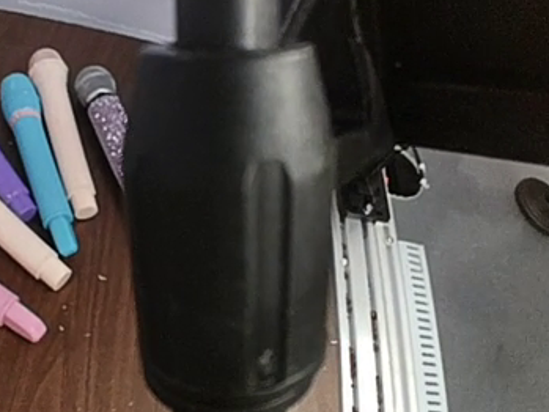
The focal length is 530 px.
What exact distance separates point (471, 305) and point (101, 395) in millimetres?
446

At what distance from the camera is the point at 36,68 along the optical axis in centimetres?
56.8

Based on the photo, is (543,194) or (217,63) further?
(543,194)

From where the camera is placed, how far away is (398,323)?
1.897 ft

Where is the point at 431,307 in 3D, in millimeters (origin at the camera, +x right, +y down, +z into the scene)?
(188, 121, 608)

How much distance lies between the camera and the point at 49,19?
686 mm

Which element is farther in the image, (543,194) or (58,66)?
(543,194)

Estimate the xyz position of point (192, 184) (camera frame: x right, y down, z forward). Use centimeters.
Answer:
(-0.8, -0.2, 4.9)

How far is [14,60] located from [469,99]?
643mm

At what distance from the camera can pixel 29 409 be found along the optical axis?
39.3 centimetres

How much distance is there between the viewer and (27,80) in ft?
1.81

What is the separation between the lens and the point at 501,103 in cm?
12.1

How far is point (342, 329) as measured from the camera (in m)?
0.55

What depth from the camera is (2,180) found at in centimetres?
48.1

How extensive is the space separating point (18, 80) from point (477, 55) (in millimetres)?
554

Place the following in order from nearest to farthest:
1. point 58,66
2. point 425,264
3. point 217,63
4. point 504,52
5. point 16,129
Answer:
1. point 217,63
2. point 504,52
3. point 16,129
4. point 58,66
5. point 425,264

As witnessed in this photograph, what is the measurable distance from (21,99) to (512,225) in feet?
2.27

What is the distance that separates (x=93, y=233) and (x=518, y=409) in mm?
523

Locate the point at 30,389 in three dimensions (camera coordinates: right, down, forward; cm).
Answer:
(-20.5, 16.0, 40.3)

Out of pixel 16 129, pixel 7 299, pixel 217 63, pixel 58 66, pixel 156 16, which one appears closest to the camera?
pixel 217 63

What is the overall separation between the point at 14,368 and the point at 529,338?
1.970 ft

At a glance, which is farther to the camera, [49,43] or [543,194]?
[543,194]

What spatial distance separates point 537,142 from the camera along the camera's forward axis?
12.2cm
